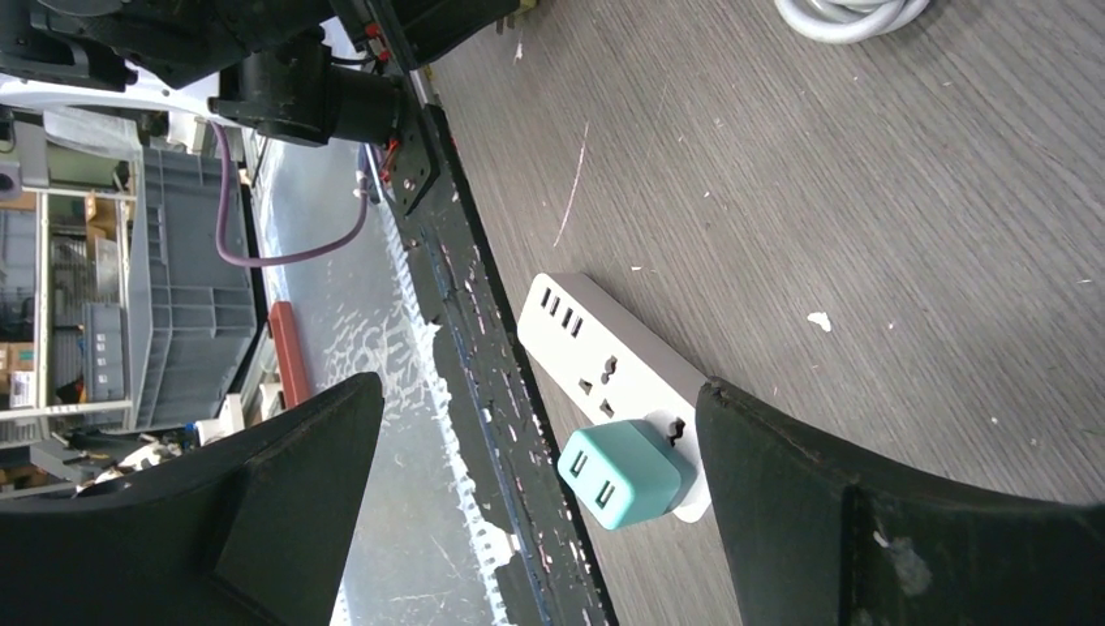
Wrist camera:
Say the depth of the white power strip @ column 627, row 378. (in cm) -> 28.0 centimetres.
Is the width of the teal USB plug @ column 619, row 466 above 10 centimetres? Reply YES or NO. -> NO.
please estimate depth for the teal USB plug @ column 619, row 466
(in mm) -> 227 millimetres.
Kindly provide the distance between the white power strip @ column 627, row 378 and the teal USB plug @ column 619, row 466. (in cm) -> 6.2 centimetres.
